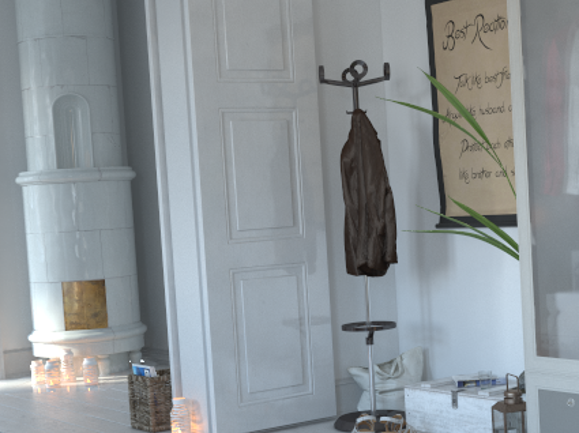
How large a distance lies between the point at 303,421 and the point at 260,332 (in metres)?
0.49

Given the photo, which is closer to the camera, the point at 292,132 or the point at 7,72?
the point at 292,132

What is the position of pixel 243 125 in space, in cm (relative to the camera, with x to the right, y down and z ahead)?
(-21, -40, 547)

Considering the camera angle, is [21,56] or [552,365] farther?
[21,56]

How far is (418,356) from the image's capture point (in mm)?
5825

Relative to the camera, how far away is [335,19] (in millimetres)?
5885

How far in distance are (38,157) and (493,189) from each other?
352cm

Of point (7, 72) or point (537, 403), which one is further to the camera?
point (7, 72)

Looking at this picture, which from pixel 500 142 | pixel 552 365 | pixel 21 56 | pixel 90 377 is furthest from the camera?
pixel 21 56

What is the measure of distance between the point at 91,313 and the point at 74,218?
618mm

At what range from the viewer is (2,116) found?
8099mm

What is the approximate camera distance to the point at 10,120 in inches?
320

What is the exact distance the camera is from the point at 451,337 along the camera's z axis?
18.8 feet

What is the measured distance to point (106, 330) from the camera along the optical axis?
778 cm

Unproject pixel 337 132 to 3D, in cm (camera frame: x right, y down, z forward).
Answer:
(23, -40, 587)

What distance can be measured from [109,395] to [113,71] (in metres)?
2.25

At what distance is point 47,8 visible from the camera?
7775mm

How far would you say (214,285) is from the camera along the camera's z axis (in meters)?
5.37

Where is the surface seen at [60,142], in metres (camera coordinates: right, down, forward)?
(-1.47, -0.47, 7.85)

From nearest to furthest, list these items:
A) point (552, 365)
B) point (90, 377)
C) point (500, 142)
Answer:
point (552, 365) < point (500, 142) < point (90, 377)

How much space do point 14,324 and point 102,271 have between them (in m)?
0.80

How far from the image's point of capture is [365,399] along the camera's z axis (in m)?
5.78

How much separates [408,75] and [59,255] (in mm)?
2906
